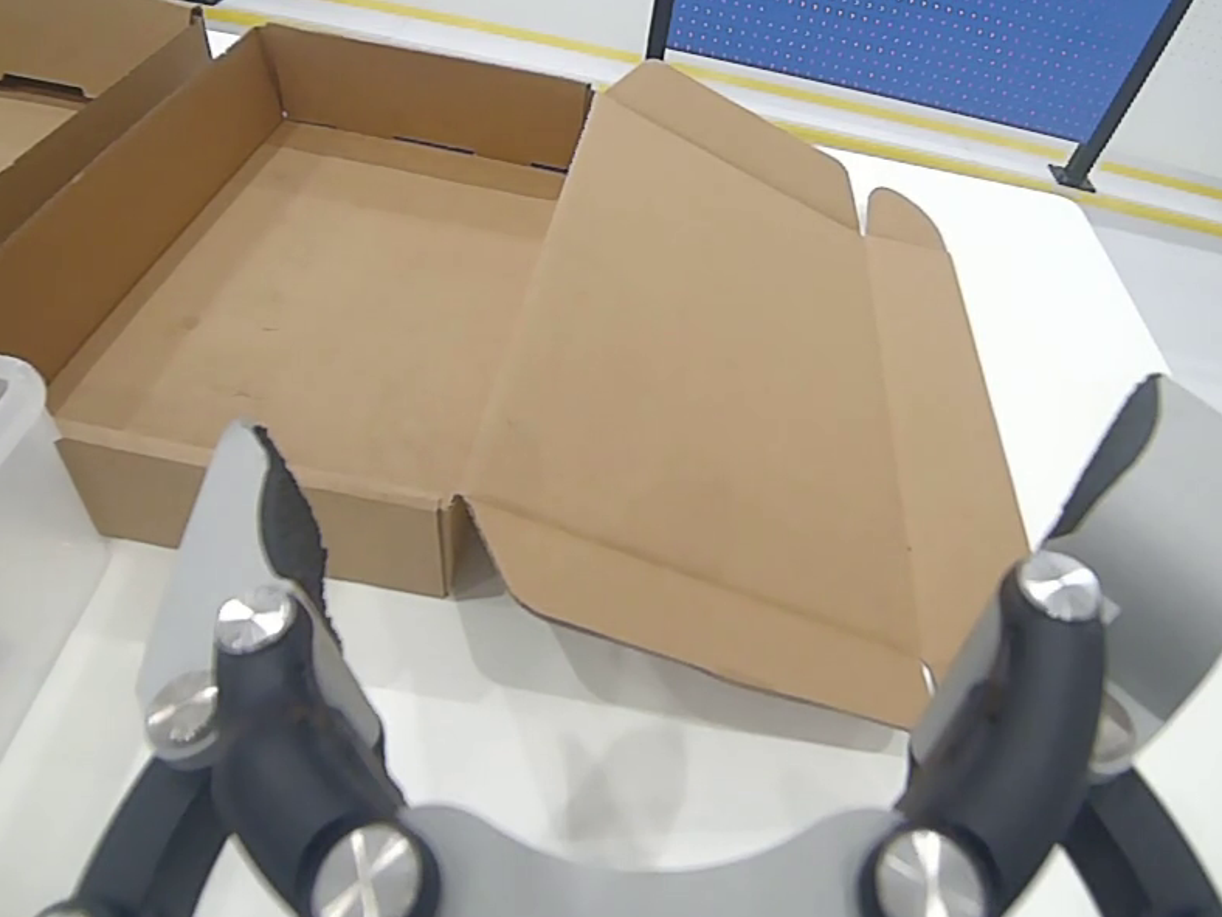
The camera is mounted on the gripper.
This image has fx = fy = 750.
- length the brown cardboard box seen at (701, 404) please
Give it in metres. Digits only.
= 0.481
